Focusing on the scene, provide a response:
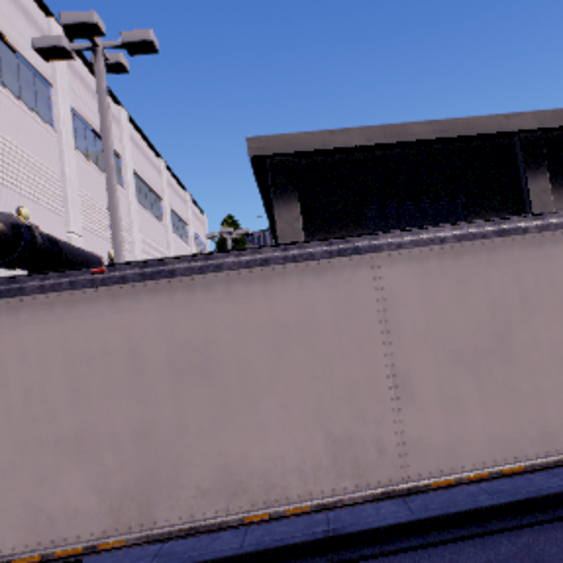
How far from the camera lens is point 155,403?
6.80 metres

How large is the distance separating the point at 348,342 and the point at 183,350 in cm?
171

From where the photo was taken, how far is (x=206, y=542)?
9.82 metres

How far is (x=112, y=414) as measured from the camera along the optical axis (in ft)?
22.4

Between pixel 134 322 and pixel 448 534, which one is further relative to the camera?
pixel 448 534

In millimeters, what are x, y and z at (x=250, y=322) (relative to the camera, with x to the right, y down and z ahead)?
(-274, 435, 6840)

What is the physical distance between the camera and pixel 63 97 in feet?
75.2

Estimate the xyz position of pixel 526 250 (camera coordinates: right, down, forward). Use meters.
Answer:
(2.81, -0.36, 6.77)

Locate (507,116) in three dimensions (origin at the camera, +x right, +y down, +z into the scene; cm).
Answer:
(892, -649, 2339)

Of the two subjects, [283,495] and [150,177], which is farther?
[150,177]

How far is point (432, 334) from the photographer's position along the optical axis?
673cm

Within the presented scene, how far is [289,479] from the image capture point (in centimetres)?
665

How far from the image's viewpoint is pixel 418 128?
2351 centimetres

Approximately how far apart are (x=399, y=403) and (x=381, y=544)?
122 inches

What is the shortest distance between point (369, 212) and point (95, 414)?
1879 cm

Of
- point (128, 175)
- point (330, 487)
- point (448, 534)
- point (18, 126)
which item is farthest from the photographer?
point (128, 175)

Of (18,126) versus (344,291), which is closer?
(344,291)

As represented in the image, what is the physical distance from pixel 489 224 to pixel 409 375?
6.39 ft

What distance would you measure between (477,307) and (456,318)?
282mm

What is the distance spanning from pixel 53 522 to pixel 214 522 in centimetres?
154

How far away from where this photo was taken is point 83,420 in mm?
6820

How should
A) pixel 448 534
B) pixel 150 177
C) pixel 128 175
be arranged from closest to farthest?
pixel 448 534 < pixel 128 175 < pixel 150 177

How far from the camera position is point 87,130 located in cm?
2628
